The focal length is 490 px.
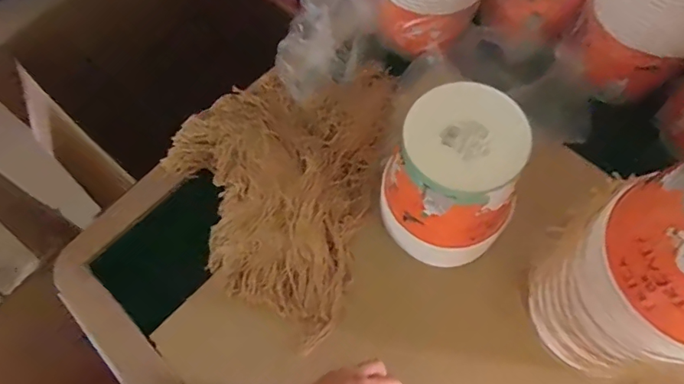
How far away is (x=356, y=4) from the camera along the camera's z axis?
786 mm

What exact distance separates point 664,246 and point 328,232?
379 mm

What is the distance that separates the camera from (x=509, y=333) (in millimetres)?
643

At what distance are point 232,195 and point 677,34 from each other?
2.023 ft

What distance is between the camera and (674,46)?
25.38 inches

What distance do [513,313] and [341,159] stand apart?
0.307m

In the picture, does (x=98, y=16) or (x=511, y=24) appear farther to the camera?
(x=98, y=16)

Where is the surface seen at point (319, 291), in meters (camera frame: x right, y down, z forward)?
(-0.029, 0.128, 0.637)

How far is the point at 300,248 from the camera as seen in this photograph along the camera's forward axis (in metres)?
0.636

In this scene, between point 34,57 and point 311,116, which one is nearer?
point 311,116

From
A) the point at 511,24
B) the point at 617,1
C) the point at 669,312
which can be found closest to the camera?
the point at 669,312

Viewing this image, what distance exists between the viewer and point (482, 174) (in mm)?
506

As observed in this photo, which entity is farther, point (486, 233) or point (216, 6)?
point (216, 6)

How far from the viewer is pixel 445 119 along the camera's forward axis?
1.693 ft

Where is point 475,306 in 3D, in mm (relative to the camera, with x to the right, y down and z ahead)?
(182, 156, 668)

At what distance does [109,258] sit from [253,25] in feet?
3.441

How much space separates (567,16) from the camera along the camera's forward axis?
27.42 inches

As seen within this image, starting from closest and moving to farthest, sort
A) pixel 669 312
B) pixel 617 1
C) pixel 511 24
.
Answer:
1. pixel 669 312
2. pixel 617 1
3. pixel 511 24

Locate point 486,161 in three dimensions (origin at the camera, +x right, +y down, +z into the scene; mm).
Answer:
(150, -31, 507)

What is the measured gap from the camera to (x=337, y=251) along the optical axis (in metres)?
0.642

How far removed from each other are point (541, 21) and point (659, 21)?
14.6 cm

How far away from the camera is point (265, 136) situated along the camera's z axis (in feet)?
2.210

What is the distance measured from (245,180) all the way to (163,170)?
0.153 m
